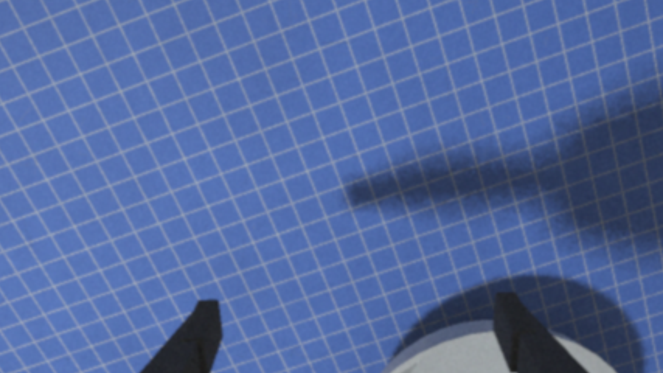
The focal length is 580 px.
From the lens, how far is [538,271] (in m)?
0.264

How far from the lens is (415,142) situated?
0.242m

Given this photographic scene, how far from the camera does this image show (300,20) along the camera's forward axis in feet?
0.736

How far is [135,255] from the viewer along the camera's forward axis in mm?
260

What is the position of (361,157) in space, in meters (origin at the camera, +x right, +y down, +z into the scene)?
(0.013, -0.012, 0.244)

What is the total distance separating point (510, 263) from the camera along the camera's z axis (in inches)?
10.35

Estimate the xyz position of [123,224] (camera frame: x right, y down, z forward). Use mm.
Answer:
(-90, 17, 255)

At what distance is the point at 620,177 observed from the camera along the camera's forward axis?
0.248 m

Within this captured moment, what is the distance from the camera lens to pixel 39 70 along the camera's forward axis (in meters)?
0.231

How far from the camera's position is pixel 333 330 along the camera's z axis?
27.5cm

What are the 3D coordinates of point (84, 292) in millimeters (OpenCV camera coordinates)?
(-112, 48, 267)

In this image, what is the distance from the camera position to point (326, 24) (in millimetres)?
225
